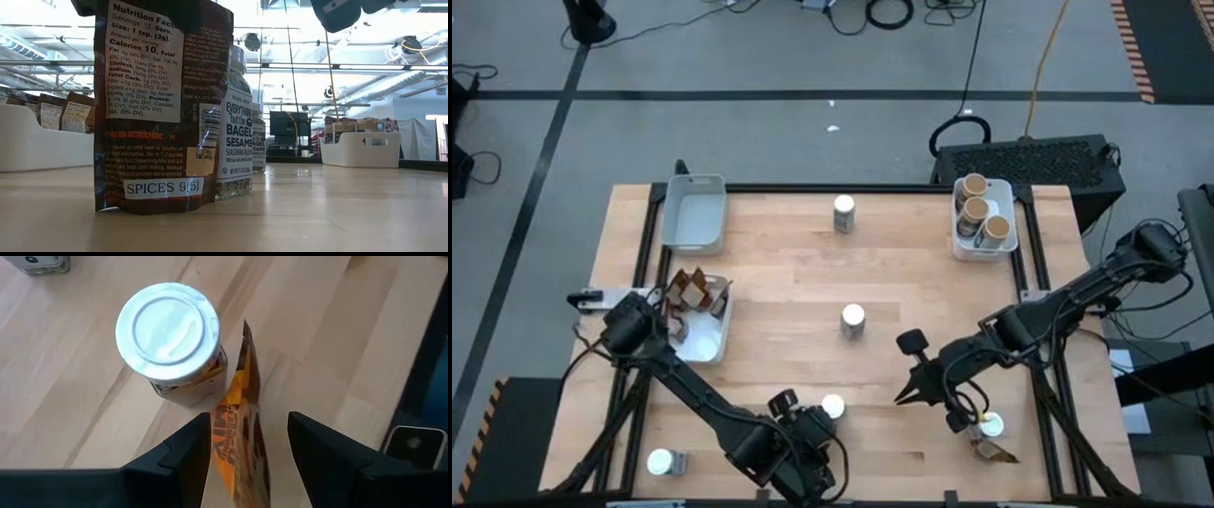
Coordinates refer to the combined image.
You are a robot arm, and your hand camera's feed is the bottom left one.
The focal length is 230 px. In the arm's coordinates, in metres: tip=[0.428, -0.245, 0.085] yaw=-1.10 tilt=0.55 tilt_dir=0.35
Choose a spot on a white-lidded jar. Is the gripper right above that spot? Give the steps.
White-lidded jar: pixel (168, 326)
Spot straight below the gripper: (230, 426)
Offset right in the picture ≈ -0.036 m
Offset up in the picture ≈ 0.040 m
Picture right, in the arm's axes = (cos(yaw), sin(yaw)) = (cos(-1.10), sin(-1.10)) = (0.454, -0.891)
Picture up, in the arm's axes = (-sin(yaw), cos(yaw)) = (0.891, 0.454)
Move = offset right · picture right + offset up · picture up = -0.036 · (0.454, -0.891) + 0.040 · (0.891, 0.454) = (0.019, 0.050) m
New position = tip + move = (0.428, -0.245) + (0.019, 0.050) = (0.447, -0.195) m
Length of the move = √(0.019² + 0.050²) = 0.053 m
Lined up (within 0.02 m)? 0.053 ≥ 0.02, so no
